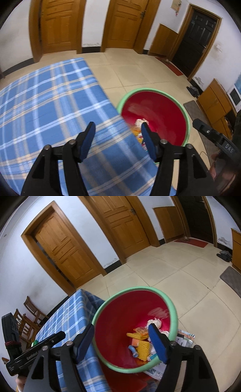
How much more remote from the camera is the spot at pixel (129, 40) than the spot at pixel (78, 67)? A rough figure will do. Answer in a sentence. The spot at pixel (129, 40) is 155 centimeters farther back.
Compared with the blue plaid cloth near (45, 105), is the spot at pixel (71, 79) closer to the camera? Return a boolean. false
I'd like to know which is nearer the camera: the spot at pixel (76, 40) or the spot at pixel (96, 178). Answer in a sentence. The closer one is the spot at pixel (96, 178).
